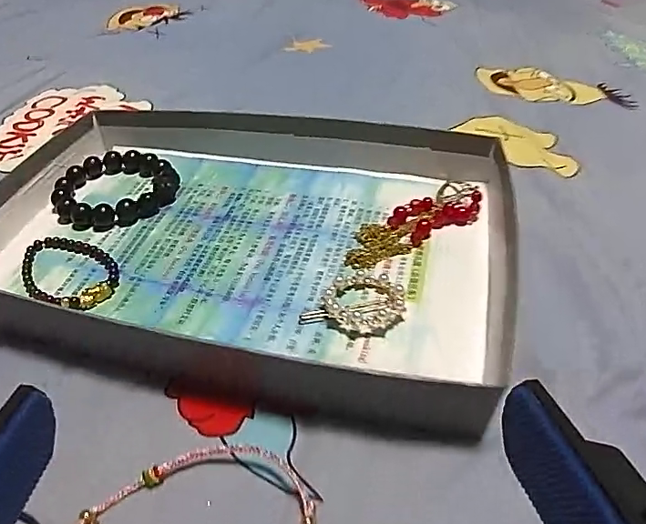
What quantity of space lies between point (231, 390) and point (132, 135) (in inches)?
9.55

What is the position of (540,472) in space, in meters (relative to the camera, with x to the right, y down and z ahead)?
(0.042, 0.040, 0.095)

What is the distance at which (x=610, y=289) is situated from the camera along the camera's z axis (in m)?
0.277

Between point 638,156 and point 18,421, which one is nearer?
point 18,421

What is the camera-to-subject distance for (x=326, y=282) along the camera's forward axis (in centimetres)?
28.9

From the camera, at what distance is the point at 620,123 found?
43.5cm

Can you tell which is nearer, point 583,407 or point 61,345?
point 583,407

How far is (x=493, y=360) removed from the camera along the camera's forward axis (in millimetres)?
235

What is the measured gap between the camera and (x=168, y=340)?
0.708 ft

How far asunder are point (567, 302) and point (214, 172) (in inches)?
9.36

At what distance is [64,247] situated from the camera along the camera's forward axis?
1.009ft

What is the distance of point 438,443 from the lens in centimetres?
21.1

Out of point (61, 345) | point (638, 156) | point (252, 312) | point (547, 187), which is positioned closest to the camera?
point (61, 345)

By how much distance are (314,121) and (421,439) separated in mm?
219

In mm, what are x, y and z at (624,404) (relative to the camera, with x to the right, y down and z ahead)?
(136, 64, 220)

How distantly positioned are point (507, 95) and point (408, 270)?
268 mm

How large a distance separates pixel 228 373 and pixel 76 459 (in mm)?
73

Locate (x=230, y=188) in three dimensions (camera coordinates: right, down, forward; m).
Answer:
(-0.059, -0.047, 0.355)

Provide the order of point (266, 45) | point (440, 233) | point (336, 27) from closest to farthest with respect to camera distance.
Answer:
point (440, 233) < point (266, 45) < point (336, 27)

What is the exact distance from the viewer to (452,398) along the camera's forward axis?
199 mm

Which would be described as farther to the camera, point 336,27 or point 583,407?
point 336,27

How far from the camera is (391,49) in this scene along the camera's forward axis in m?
0.558

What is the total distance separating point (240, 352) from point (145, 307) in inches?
3.48
